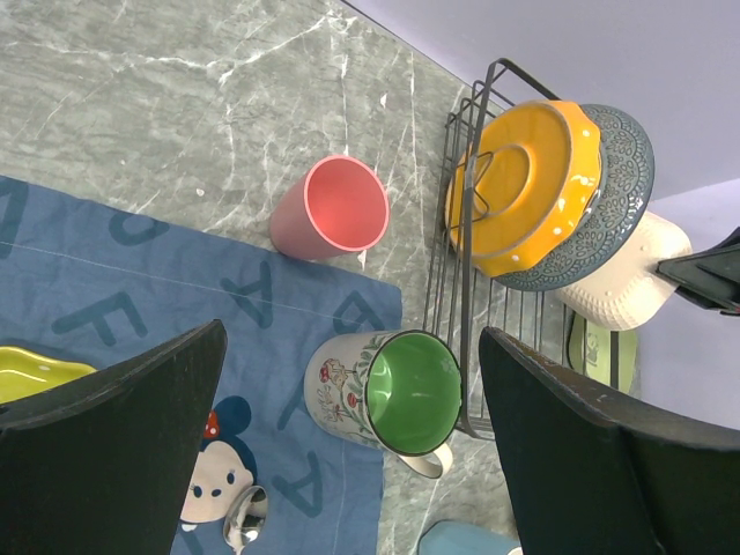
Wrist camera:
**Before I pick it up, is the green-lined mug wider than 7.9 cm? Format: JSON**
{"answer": true}

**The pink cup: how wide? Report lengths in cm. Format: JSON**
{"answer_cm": 7}

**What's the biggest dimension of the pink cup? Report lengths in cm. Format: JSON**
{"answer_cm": 11}

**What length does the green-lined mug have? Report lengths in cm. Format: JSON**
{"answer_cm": 14}

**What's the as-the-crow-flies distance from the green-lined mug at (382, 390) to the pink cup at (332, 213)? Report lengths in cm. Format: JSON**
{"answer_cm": 18}

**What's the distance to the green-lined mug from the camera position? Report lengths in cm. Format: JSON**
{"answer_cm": 46}

